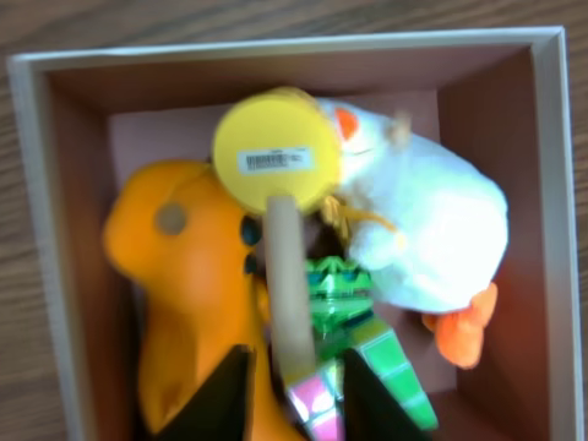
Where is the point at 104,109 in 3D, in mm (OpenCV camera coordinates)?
(-92, -54, 193)

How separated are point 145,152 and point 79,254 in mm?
82

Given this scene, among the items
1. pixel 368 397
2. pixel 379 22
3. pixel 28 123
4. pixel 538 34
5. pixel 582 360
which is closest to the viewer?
pixel 368 397

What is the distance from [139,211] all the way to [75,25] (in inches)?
4.76

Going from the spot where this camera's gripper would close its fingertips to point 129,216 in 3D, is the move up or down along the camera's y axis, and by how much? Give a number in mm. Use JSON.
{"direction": "up", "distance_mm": 36}

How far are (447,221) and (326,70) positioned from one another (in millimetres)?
80

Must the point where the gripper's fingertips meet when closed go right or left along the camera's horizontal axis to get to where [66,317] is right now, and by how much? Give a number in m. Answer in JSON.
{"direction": "left", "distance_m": 0.076}

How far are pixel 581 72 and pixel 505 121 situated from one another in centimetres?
12.9

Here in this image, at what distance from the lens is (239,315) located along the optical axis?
0.557ft

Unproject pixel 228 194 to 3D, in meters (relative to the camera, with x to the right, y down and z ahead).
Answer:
(-0.027, -0.011, 0.165)

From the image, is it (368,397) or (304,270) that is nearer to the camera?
(368,397)

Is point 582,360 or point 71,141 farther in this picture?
point 582,360

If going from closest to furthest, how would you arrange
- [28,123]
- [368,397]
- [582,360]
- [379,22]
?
[368,397] → [28,123] → [379,22] → [582,360]

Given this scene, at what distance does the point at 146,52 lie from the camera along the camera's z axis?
0.416 ft

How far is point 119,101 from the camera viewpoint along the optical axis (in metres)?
0.179

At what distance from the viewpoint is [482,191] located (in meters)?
0.165

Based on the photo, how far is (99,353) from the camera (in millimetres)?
157

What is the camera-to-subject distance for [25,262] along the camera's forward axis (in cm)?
21.0

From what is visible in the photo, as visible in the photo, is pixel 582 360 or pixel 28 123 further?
pixel 582 360

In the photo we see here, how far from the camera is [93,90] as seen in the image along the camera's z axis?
0.155 metres

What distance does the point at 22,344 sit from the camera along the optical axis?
0.213m

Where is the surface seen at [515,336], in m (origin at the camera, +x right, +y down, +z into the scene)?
(0.107, 0.056, 0.190)

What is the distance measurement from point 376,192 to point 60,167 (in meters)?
0.123

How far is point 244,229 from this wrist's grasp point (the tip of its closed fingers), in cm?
8.1

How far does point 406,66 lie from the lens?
0.561ft

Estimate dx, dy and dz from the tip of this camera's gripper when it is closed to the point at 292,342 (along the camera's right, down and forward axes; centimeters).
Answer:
(-0.1, 1.8, 7.5)

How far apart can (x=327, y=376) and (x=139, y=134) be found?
155mm
